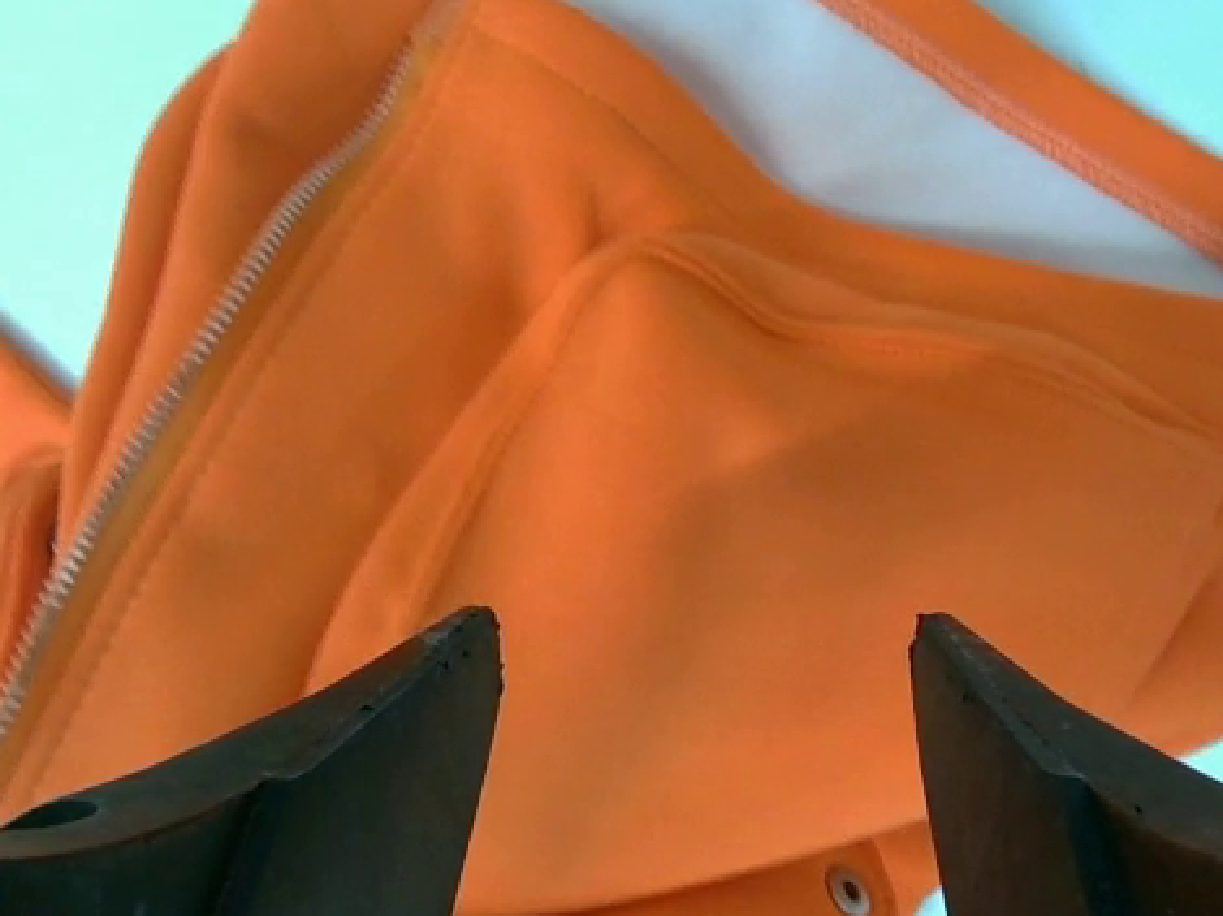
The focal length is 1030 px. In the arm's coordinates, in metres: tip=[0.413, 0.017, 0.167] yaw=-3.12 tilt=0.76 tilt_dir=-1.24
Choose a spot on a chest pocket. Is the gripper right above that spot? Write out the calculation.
Chest pocket: at (797, 589)
Spot straight below the gripper: (804, 547)
Offset right in the picture ≈ -0.002 m
Offset up in the picture ≈ -0.009 m
Picture right, in the arm's axes = (cos(yaw), sin(yaw)) = (cos(-3.12), sin(-3.12)) = (-1.000, -0.022)
Picture up, in the arm's axes = (-sin(yaw), cos(yaw)) = (0.022, -1.000)
Move = offset right × picture right + offset up × picture up = -0.002 × (-1.000, -0.022) + (-0.009) × (0.022, -1.000) = (0.002, 0.009) m
New position = tip + move = (0.413, 0.017) + (0.002, 0.009) = (0.415, 0.026) m
Length of the move = √(0.002² + 0.009²) = 0.009 m
Lined up (within 0.02 m)? 0.009 < 0.02, so yes
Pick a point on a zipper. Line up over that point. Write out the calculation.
Zipper: at (188, 378)
Spot straight below the gripper: (804, 547)
Offset right in the picture ≈ -0.115 m
Offset up in the picture ≈ 0.034 m
Picture right, in the arm's axes = (cos(yaw), sin(yaw)) = (cos(-3.12), sin(-3.12)) = (-1.000, -0.022)
Picture up, in the arm's axes = (-sin(yaw), cos(yaw)) = (0.022, -1.000)
Move = offset right × picture right + offset up × picture up = -0.115 × (-1.000, -0.022) + 0.034 × (0.022, -1.000) = (0.116, -0.031) m
New position = tip + move = (0.413, 0.017) + (0.116, -0.031) = (0.529, -0.014) m
Length of the move = √(0.116² + (-0.031)²) = 0.120 m
Already lined up (within 0.02 m)? 0.120 ≥ 0.02, so no
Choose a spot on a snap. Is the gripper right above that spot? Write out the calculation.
Snap: at (849, 891)
Spot straight below the gripper: (804, 547)
Offset right in the picture ≈ 0.004 m
Offset up in the picture ≈ -0.097 m
Picture right, in the arm's axes = (cos(yaw), sin(yaw)) = (cos(-3.12), sin(-3.12)) = (-1.000, -0.022)
Picture up, in the arm's axes = (-sin(yaw), cos(yaw)) = (0.022, -1.000)
Move = offset right × picture right + offset up × picture up = 0.004 × (-1.000, -0.022) + (-0.097) × (0.022, -1.000) = (-0.006, 0.097) m
New position = tip + move = (0.413, 0.017) + (-0.006, 0.097) = (0.407, 0.114) m
Length of the move = √((-0.006)² + 0.097²) = 0.097 m
Lined up (within 0.02 m)? 0.097 ≥ 0.02, so no
